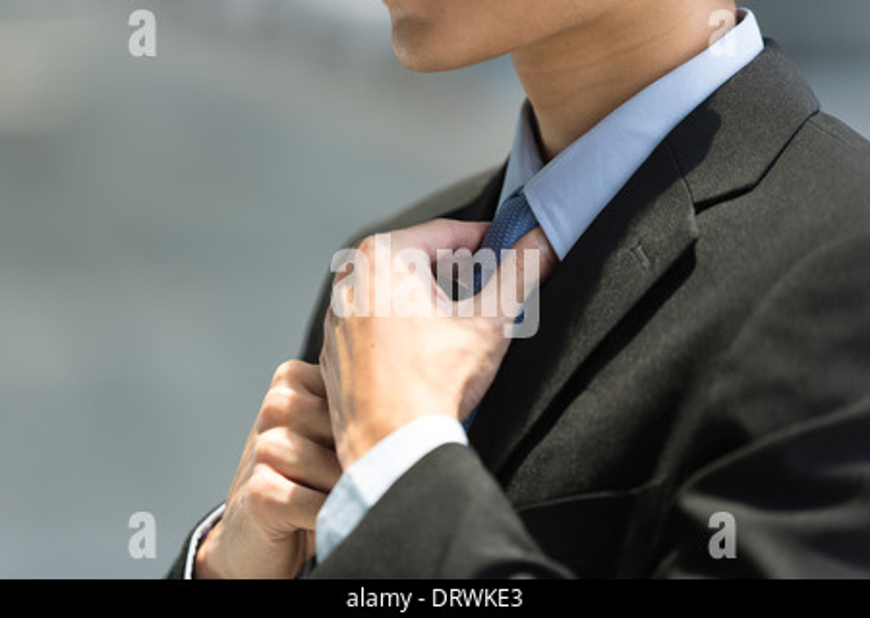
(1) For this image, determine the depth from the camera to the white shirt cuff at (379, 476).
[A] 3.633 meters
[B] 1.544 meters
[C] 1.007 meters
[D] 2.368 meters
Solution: C
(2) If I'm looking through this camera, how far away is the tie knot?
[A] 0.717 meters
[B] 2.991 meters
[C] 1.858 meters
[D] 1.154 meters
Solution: D
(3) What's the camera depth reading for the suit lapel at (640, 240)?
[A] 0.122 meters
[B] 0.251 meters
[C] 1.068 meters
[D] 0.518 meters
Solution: C
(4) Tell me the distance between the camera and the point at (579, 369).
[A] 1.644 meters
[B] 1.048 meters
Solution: B
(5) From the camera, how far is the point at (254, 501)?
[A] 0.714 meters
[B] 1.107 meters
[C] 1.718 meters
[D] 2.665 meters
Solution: B
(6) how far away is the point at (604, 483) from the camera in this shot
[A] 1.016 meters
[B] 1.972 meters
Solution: A
